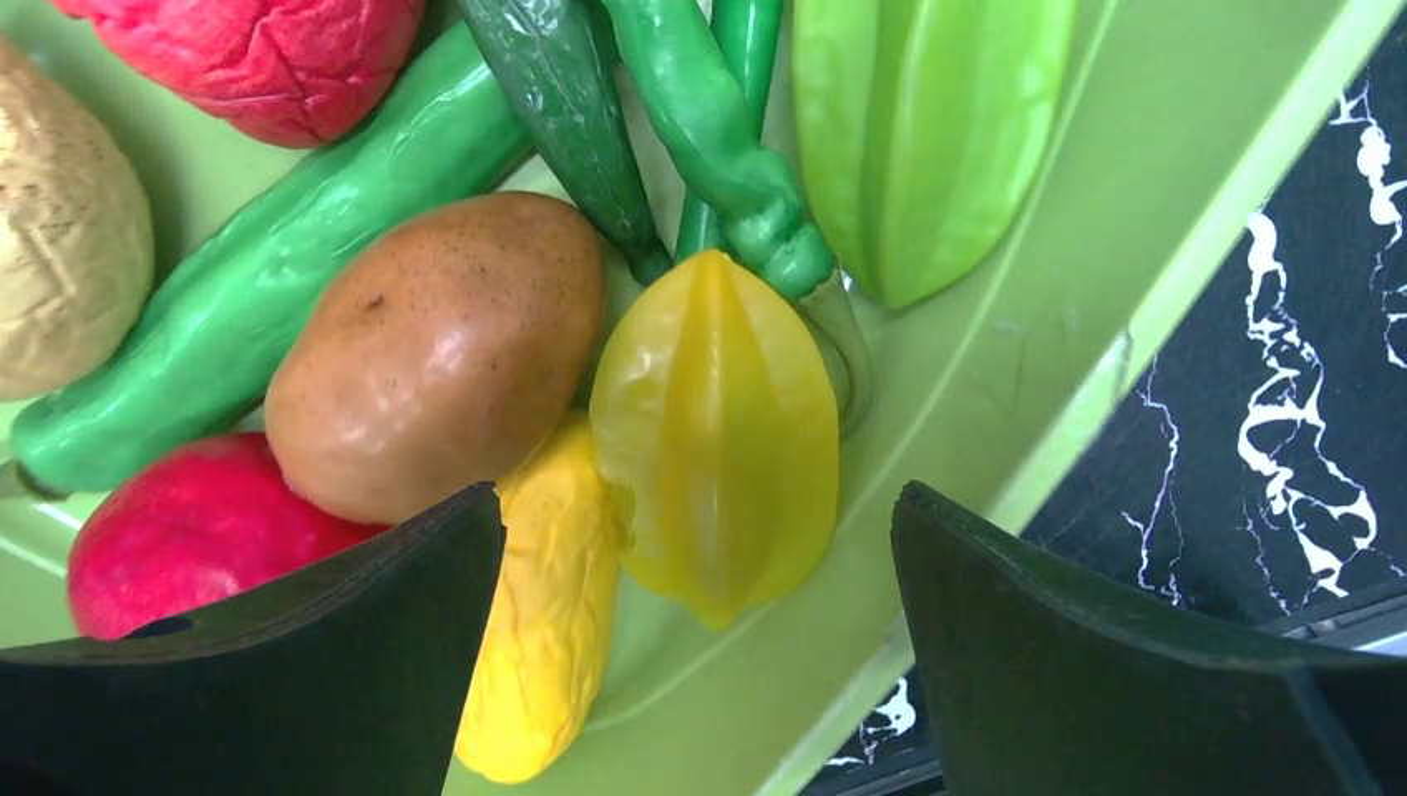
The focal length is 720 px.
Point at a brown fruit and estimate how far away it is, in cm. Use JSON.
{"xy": [435, 349], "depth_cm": 14.0}
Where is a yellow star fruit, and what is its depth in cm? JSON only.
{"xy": [717, 423], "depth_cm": 15.3}
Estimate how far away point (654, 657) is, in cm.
23.3
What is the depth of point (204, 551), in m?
0.160
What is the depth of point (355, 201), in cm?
16.6
